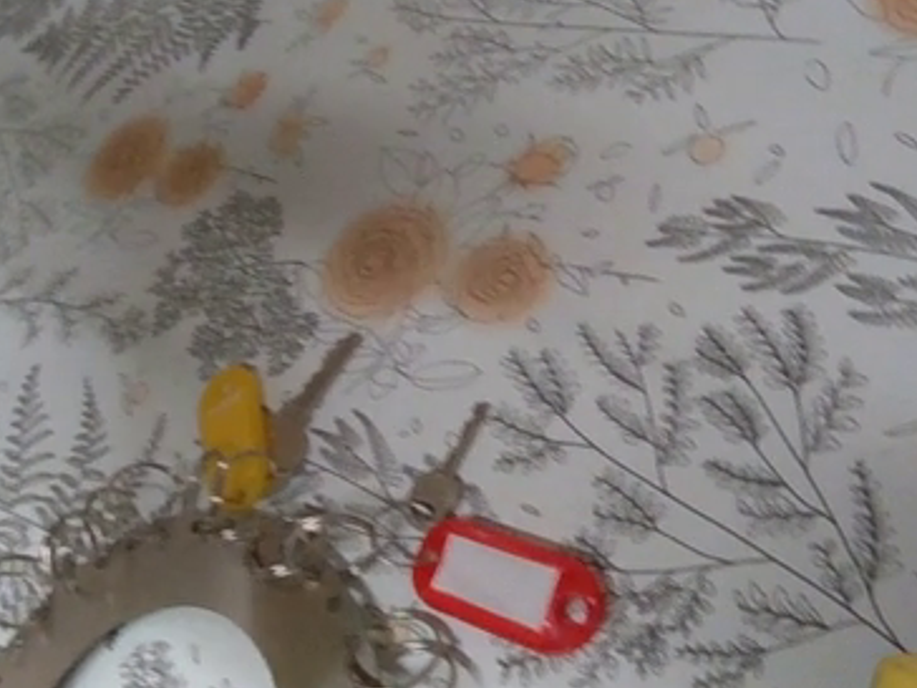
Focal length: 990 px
Input: If you stood facing the lens, would the silver key located at x=288, y=434 be on your right compared to the red-tagged key located at x=505, y=580?
Output: Yes.
Input: If the photo were rotated 180 degrees, which side of the silver key located at x=288, y=434 would the red-tagged key located at x=505, y=580 be on, right or left?
Output: Left.
Input: If detections are sorted by top-left-origin y in descending order, which comes first, the red-tagged key located at x=505, y=580 or the silver key located at x=288, y=434?
Output: The red-tagged key.
